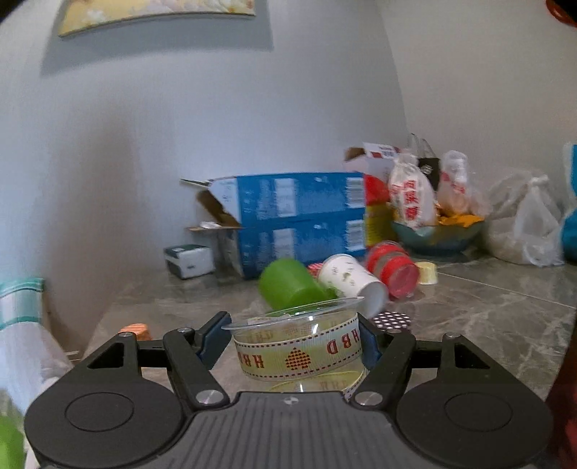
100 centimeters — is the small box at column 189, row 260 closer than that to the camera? yes
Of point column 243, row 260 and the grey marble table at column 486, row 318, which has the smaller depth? grey marble table at column 486, row 318
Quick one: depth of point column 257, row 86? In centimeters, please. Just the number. 72.3
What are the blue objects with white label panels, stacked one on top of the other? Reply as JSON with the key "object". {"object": "cardboard boxes"}
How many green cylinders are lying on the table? There is one green cylinder lying on the table.
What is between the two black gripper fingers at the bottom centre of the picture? It is a cream-coloured, round container with a red heart-shaped pattern on it.
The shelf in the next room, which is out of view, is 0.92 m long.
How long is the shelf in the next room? 0.92 m
